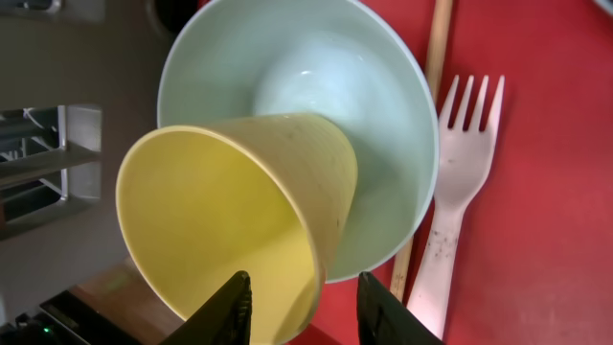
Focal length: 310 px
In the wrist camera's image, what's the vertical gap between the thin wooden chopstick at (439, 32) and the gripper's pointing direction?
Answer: 7.1cm up.
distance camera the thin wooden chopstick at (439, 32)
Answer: About 12.5cm.
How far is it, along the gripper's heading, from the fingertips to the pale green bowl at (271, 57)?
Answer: About 8.6cm.
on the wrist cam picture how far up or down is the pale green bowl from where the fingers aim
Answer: 5.9cm up.
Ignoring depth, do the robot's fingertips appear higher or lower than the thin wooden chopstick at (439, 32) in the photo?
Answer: Lower.
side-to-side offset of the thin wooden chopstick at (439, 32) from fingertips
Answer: 5.5cm to the right.
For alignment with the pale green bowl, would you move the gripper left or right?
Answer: Left.
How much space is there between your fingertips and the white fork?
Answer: About 9.2cm.
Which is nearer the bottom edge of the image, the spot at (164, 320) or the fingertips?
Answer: The spot at (164, 320).
